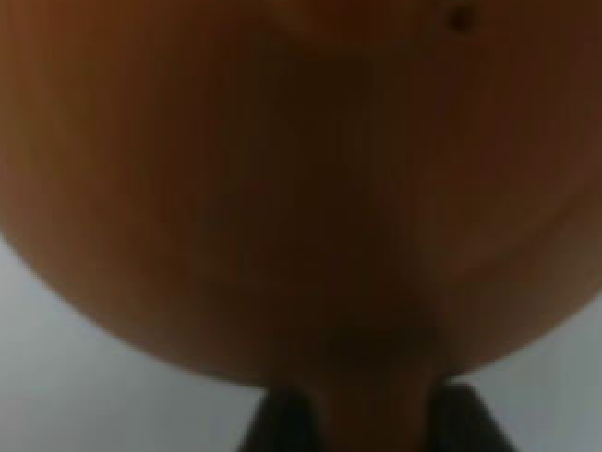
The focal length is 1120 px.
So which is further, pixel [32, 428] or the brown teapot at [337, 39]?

Pixel [32, 428].

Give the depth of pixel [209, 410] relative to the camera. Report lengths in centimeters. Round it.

23 centimeters.

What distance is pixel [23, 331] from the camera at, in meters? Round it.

0.21 meters.

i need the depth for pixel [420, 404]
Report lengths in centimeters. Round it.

11 centimeters.

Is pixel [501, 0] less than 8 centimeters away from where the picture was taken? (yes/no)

No.

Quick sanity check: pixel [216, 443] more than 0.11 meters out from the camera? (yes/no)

Yes.

